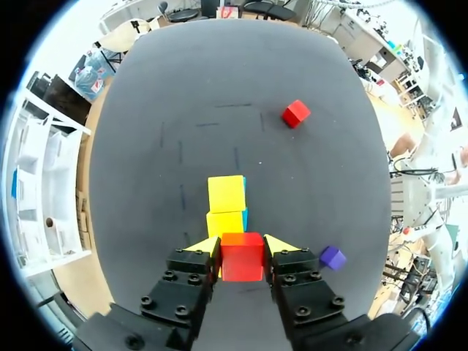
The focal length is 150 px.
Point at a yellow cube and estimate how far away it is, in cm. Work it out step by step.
Location: (227, 191)
Edge pixels: (208, 195), (244, 193)
Size in the image = √((244 − 208)² + (195 − 193)²) = 36 px
Physical size ≈ 3.0 cm
Depth = focal length × physical size / size in the image = 150 × 3.0 / 36 = 12.5 cm
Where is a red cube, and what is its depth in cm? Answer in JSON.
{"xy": [296, 112], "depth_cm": 20.8}
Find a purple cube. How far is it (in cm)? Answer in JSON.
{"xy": [332, 256], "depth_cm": 19.3}
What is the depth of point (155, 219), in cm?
20.3
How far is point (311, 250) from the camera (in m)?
0.217
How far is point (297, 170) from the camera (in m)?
0.230
